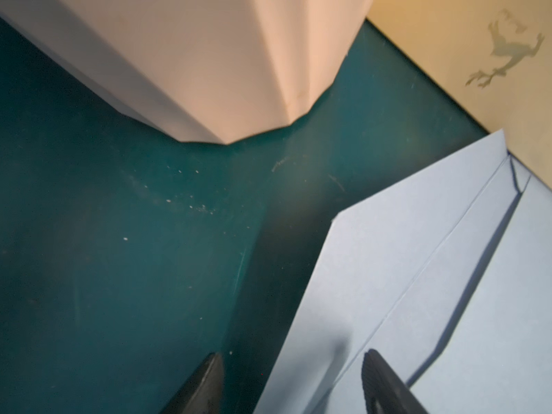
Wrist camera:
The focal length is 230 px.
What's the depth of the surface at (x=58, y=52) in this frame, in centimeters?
Maybe 7.6 cm.

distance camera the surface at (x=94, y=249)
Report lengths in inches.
It's about 4.4 in away.

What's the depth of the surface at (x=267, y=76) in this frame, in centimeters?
Roughly 8.6 cm from the viewpoint.

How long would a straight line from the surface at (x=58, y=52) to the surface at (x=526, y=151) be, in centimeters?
Roughly 21.1 cm.

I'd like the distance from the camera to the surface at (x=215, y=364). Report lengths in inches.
3.3 in, roughly.

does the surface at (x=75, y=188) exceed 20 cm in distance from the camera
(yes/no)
No

